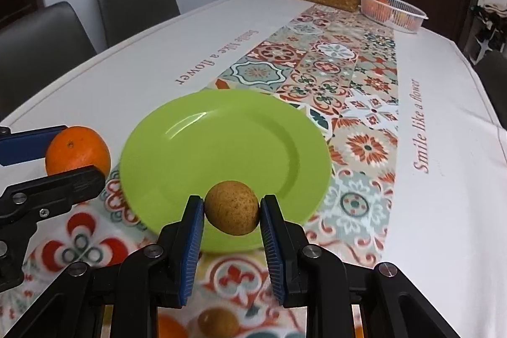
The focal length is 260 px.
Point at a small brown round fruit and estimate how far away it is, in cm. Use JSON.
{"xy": [232, 207], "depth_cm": 11.2}
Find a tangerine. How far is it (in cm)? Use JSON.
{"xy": [78, 152], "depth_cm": 12.2}
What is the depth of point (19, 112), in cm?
35.3
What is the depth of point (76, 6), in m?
0.79
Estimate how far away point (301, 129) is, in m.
0.29
